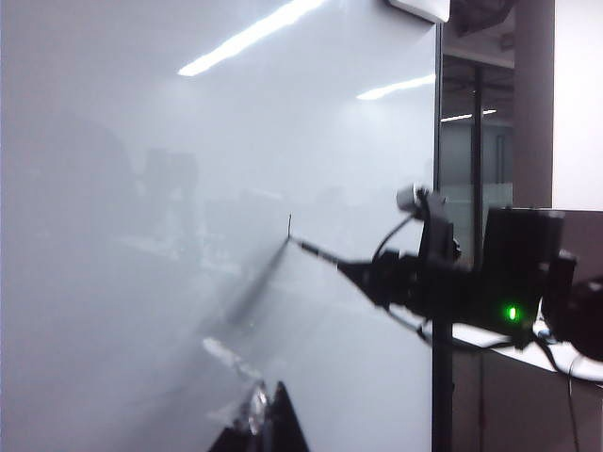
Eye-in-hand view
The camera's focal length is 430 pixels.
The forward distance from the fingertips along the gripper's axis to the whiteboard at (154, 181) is 35 cm.
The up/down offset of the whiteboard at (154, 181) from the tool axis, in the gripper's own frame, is 9 cm down.
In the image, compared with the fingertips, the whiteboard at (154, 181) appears higher.
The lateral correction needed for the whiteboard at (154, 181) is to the left.
